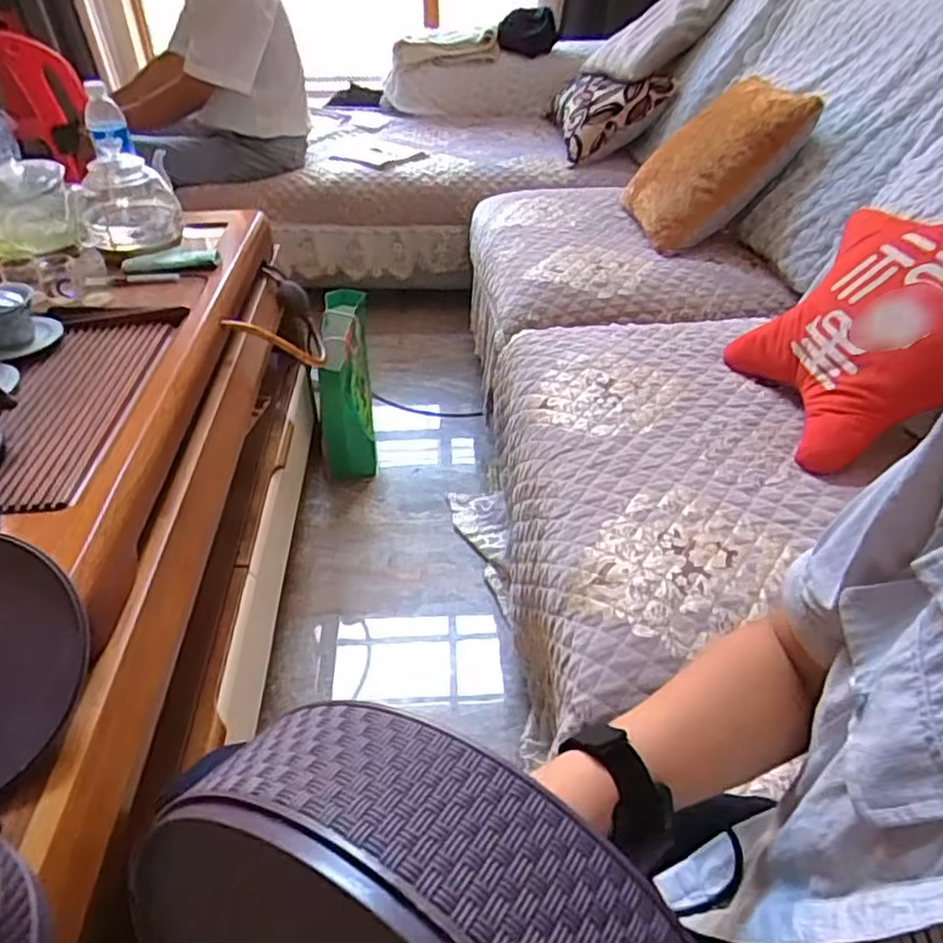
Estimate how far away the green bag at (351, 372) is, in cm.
155.8
